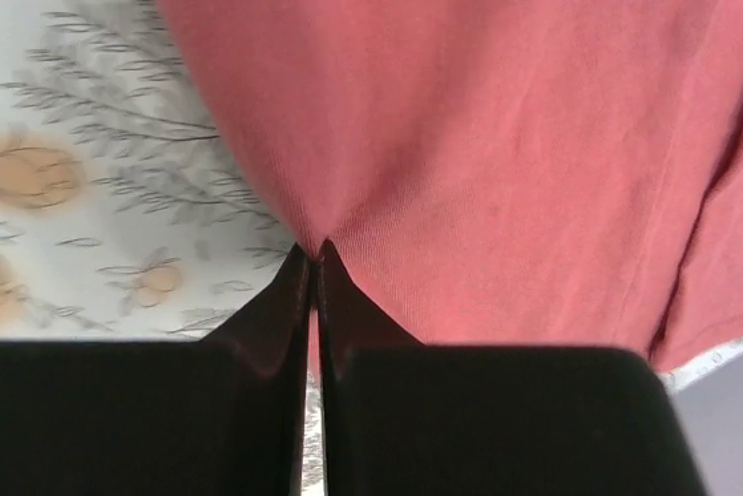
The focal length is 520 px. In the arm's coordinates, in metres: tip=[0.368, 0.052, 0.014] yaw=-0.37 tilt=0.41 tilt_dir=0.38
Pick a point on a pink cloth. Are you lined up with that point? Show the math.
Pink cloth: pixel (467, 67)
Spot straight below the gripper: (311, 245)
Gap right in the image ~ 0.040 m
Gap up in the image ~ 0.051 m
Image right, in the arm's axes = (cos(yaw), sin(yaw)) = (cos(-0.37), sin(-0.37)) = (0.932, -0.362)
Image up, in the arm's axes = (-sin(yaw), cos(yaw)) = (0.362, 0.932)
Move = gap right * image right + gap up * image up = 0.040 * (0.932, -0.362) + 0.051 * (0.362, 0.932) = (0.056, 0.033) m
Target = tip + move = (0.368, 0.052) + (0.056, 0.033) = (0.424, 0.085) m
Length of the move = sqrt(0.056**2 + 0.033**2) = 0.065 m
Lined up (within 0.02 m)? 0.065 >= 0.02, so no
